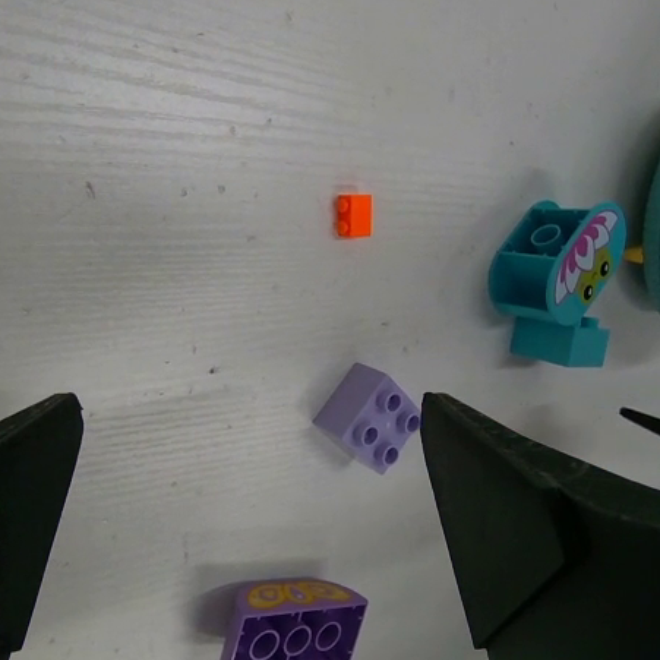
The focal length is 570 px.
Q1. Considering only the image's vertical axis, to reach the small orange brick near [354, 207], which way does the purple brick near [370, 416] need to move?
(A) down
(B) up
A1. B

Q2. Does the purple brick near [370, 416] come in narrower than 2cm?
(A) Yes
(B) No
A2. B

